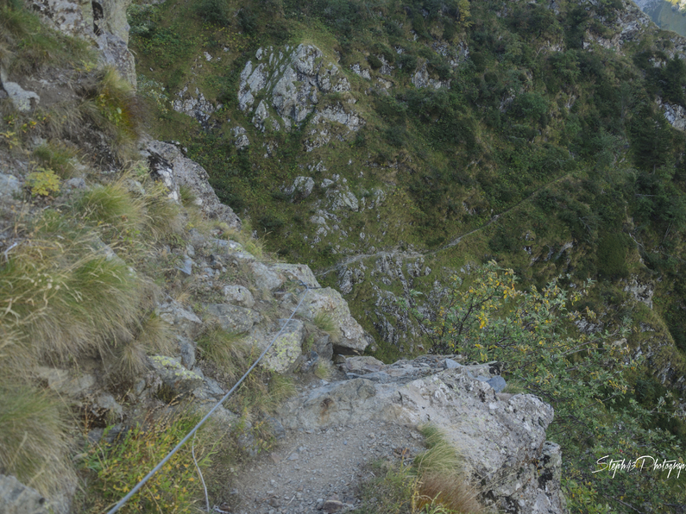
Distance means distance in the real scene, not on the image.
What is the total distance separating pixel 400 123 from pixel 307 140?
8.94 m

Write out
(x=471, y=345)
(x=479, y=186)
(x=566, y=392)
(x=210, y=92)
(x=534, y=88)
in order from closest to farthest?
(x=566, y=392), (x=471, y=345), (x=210, y=92), (x=479, y=186), (x=534, y=88)

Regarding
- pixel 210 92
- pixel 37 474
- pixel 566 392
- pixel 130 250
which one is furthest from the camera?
pixel 210 92

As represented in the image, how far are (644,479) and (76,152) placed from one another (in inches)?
443

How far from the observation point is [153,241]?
5.30 meters

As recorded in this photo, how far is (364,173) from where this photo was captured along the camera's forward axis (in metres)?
27.2

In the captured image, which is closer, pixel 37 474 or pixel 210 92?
pixel 37 474

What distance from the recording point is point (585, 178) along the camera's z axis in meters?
37.5

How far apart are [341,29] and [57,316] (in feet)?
112

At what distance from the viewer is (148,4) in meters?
26.7

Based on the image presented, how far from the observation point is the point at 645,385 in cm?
2954

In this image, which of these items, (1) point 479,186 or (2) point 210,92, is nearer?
(2) point 210,92

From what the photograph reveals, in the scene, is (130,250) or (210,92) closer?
(130,250)

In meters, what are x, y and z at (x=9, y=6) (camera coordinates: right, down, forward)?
(-4.47, -3.36, 4.89)

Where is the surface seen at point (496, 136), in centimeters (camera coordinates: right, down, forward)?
(1531, -1198, 3551)

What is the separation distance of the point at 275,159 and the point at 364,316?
41.9 feet

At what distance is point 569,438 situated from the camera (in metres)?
6.93

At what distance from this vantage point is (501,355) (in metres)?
7.61

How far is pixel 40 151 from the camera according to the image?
15.0 feet

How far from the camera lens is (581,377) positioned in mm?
7686

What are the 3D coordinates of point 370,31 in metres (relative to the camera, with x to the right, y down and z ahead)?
(2.52, -20.39, 32.43)

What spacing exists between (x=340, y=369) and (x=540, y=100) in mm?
39769

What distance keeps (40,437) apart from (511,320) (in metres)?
7.73
